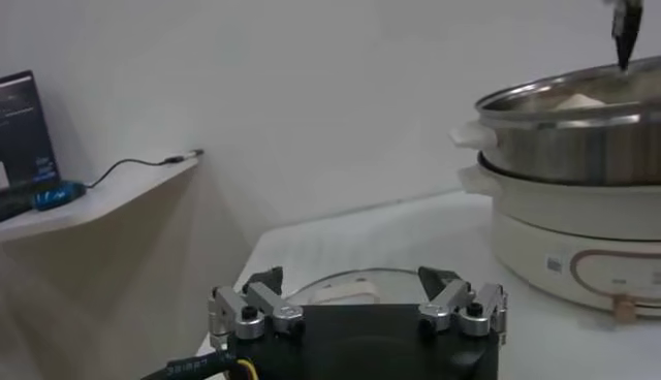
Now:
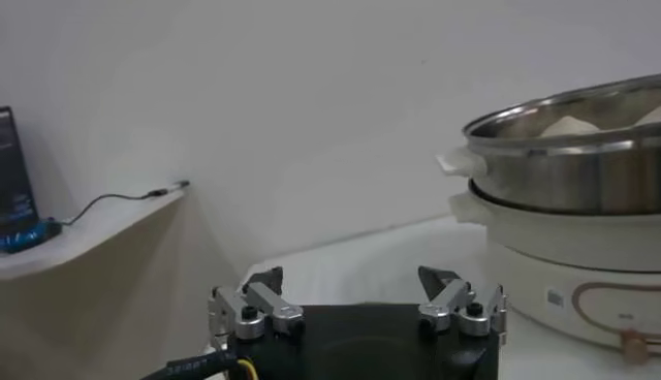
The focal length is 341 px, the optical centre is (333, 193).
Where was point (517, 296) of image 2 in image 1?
[519, 264]
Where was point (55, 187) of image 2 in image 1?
[74, 152]
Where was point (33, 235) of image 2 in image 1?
[61, 195]
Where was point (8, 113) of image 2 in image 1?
[30, 77]
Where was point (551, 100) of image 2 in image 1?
[563, 78]
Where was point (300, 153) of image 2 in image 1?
[312, 125]
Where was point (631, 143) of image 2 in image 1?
[638, 116]
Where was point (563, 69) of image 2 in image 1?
[579, 47]
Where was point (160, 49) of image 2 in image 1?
[177, 16]
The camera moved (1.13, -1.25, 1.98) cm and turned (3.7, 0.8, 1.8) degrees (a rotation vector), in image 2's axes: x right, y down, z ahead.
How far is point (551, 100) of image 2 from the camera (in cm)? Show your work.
Match in image 1: (563, 78)
Lens distortion: small
With the camera's turn undone = (563, 78) rotated by (-3.7, -0.8, -1.8) degrees = (548, 96)
Parallax in y = 96 - 100 = -4 px, too small to triangulate
Depth by eye ≈ 48.7 cm
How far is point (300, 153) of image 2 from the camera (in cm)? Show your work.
Match in image 1: (312, 125)
Lens distortion: small
With the camera's turn undone = (312, 125) rotated by (-3.7, -0.8, -1.8) degrees = (306, 148)
Parallax in x = 306 - 300 = 6 px, too small to triangulate
Depth by eye ≈ 70.6 cm
